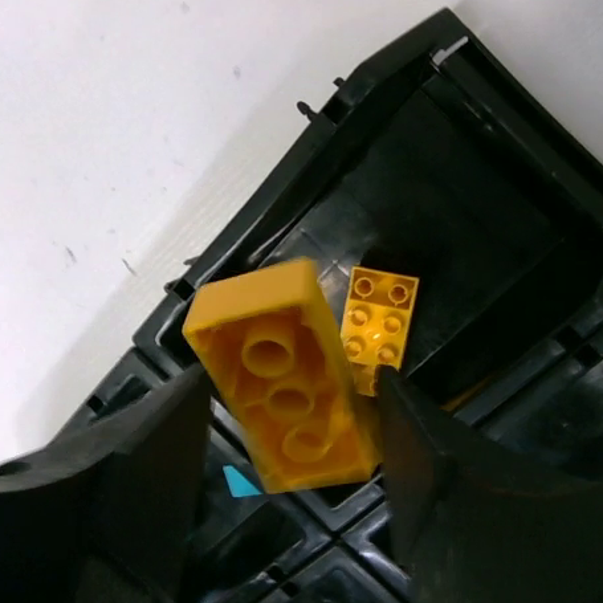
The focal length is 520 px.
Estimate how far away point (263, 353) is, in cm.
14.1
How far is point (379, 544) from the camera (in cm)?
21.7
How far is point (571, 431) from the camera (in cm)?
26.3
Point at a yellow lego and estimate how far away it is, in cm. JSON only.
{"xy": [261, 330], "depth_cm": 13.5}
